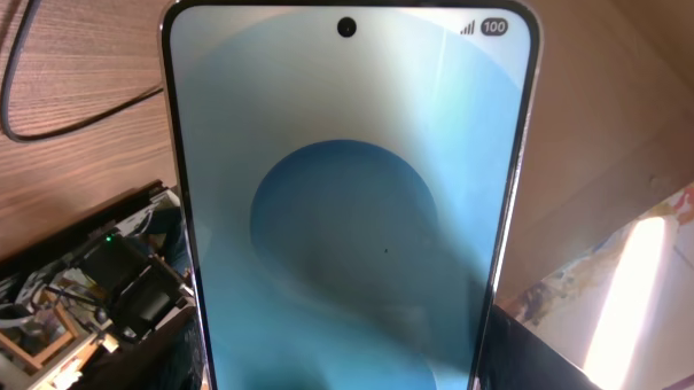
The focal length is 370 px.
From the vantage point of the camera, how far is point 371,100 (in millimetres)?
73

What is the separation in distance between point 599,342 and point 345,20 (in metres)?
3.033

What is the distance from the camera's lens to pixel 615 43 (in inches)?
29.61

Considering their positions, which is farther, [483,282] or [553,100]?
[553,100]

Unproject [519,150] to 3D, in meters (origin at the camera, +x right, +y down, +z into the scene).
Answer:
(0.036, -0.009, 0.078)

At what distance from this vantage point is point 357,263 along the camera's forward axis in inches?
3.43

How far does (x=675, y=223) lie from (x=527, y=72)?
310.1cm

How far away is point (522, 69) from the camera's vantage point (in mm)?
72

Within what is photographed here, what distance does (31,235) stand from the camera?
0.378m

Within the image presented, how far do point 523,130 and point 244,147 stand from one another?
58 millimetres

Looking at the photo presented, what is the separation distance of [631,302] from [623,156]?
210.4cm

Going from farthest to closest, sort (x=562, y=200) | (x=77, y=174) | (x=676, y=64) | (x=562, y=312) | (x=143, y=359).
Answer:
(x=562, y=312) → (x=562, y=200) → (x=676, y=64) → (x=77, y=174) → (x=143, y=359)

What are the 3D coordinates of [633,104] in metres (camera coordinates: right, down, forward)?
(0.606, -0.191, 0.787)

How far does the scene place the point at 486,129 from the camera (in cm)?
7.5

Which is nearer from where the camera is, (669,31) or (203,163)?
(203,163)

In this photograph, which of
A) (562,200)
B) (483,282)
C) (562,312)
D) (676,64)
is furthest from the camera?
(562,312)

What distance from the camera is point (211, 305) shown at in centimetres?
9.2

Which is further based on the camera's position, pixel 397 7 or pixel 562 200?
pixel 562 200

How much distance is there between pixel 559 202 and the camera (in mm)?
888

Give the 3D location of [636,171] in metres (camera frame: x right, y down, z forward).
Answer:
(0.645, -0.053, 0.832)

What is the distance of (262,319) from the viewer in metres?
0.093

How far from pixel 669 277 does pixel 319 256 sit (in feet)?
10.353

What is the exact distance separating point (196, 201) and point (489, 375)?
78 millimetres
